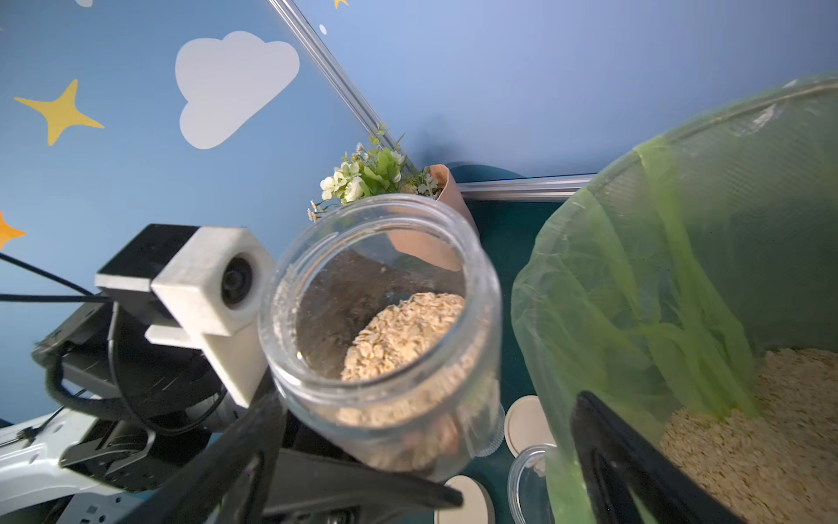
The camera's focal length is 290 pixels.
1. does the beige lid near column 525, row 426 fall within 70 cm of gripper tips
Yes.
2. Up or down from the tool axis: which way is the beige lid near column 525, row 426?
Down.
